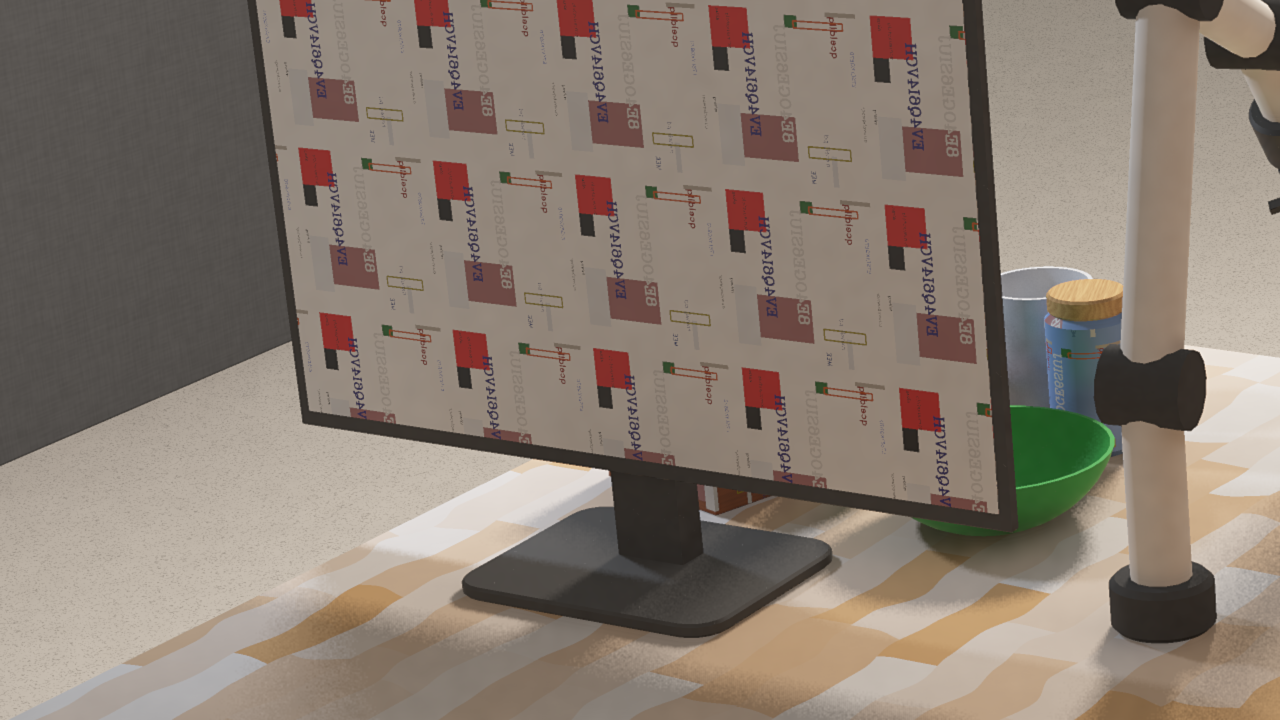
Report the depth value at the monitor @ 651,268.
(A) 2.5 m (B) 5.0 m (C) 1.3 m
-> A
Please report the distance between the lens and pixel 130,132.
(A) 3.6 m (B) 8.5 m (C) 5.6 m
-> C
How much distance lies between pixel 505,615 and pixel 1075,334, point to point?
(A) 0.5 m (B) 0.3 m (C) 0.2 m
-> A
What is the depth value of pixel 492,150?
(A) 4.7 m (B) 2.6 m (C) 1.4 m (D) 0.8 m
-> B
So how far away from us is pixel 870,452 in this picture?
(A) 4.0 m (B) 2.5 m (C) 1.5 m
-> B
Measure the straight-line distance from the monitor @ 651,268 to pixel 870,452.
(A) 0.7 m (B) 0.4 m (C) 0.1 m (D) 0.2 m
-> D
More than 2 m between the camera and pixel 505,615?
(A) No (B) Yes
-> B
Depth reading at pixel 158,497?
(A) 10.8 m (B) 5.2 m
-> B
